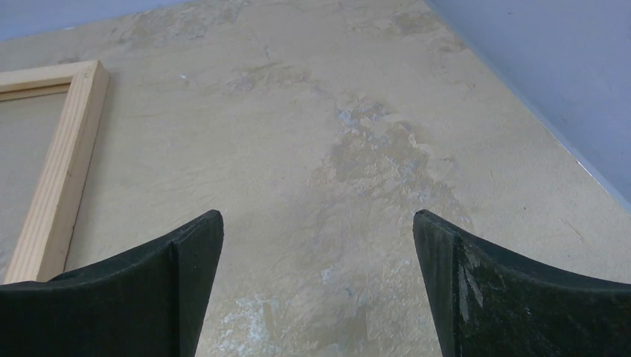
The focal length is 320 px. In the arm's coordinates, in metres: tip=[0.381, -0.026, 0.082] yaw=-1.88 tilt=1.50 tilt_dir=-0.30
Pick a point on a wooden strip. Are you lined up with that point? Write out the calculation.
Wooden strip: pixel (59, 88)
Where the gripper would land if lowered vertically: (326, 272)
Offset right in the picture ~ -0.260 m
Offset up in the picture ~ 0.183 m
Picture right, in the arm's axes = (cos(yaw), sin(yaw)) = (cos(-1.88), sin(-1.88)) = (-0.304, -0.953)
Picture up, in the arm's axes = (-sin(yaw), cos(yaw)) = (0.953, -0.304)
Move = offset right * picture right + offset up * picture up = -0.260 * (-0.304, -0.953) + 0.183 * (0.953, -0.304) = (0.253, 0.192) m
New position = tip + move = (0.381, -0.026) + (0.253, 0.192) = (0.634, 0.166) m
Distance to move = sqrt(0.253**2 + 0.192**2) = 0.318 m
Lined up (within 0.02 m)? 0.318 >= 0.02, so no
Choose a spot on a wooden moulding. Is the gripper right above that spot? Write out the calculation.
Wooden moulding: pixel (82, 77)
Where the gripper would land if lowered vertically: (326, 272)
Offset right in the picture ~ -0.226 m
Offset up in the picture ~ 0.180 m
Picture right, in the arm's axes = (cos(yaw), sin(yaw)) = (cos(-1.88), sin(-1.88)) = (-0.304, -0.953)
Picture up, in the arm's axes = (-sin(yaw), cos(yaw)) = (0.953, -0.304)
Move = offset right * picture right + offset up * picture up = -0.226 * (-0.304, -0.953) + 0.180 * (0.953, -0.304) = (0.240, 0.161) m
New position = tip + move = (0.381, -0.026) + (0.240, 0.161) = (0.621, 0.135) m
Distance to move = sqrt(0.240**2 + 0.161**2) = 0.289 m
Lined up (within 0.02 m)? 0.289 >= 0.02, so no
